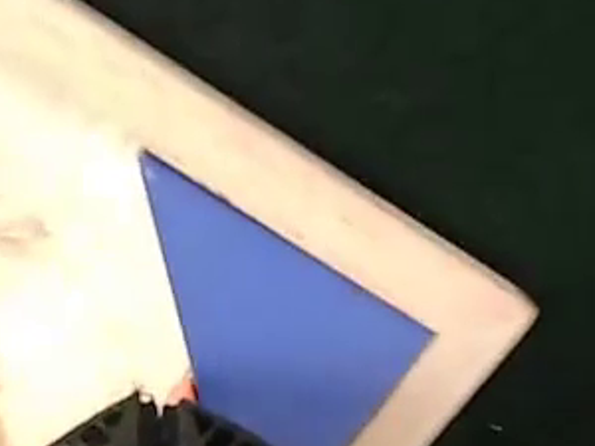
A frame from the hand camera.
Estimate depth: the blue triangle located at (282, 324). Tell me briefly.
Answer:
5.1 inches or so.
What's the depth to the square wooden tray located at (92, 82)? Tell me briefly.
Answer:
Roughly 4.6 inches.
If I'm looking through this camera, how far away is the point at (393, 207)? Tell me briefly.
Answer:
Depth: 5.2 inches.
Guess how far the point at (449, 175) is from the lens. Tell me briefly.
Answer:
Close to 5.2 inches.
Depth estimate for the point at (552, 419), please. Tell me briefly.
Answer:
5.7 inches from the camera.
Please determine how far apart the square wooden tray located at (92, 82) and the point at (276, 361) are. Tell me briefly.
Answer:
Somewhere around 1.9 inches.
